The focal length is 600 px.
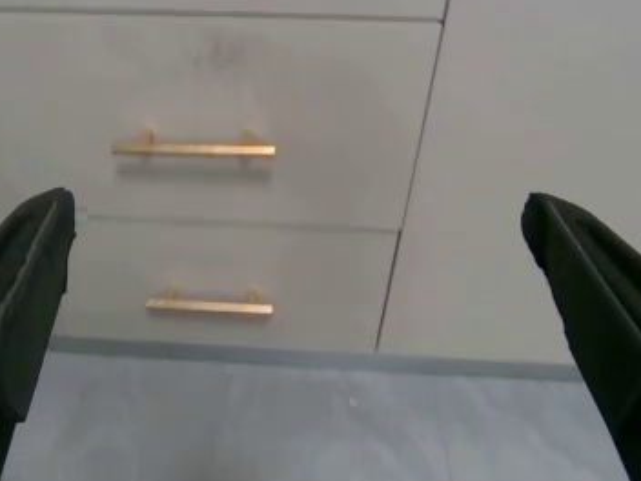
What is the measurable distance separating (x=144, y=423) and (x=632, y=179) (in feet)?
2.076

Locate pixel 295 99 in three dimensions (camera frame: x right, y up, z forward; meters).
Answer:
(-0.022, 0.120, 0.508)

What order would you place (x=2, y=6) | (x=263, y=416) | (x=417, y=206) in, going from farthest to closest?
(x=263, y=416), (x=417, y=206), (x=2, y=6)

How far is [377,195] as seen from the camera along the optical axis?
582 millimetres

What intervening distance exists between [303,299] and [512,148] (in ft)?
0.921

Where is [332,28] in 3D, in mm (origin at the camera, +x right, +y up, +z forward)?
(8, 165, 464)

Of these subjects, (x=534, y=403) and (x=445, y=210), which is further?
(x=534, y=403)

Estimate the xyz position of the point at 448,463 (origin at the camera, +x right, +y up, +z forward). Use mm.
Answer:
(161, -285, 792)

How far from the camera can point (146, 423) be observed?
2.572ft

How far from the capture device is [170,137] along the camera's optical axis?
53.7 cm

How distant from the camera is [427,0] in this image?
0.450 m

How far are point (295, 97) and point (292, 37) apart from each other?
0.180 ft

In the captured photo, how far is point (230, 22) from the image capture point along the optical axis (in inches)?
18.09

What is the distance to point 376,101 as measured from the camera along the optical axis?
51.0 cm

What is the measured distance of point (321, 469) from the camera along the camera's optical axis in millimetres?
767

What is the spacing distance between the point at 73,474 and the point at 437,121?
1.979ft

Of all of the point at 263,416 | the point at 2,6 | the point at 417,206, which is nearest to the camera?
the point at 2,6

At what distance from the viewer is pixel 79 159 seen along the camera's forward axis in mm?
554

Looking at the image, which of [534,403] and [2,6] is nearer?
[2,6]

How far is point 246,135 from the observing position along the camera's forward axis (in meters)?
0.534

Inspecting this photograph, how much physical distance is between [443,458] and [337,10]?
0.586 m

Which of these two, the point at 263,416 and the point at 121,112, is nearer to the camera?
the point at 121,112

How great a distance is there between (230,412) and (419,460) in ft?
0.828
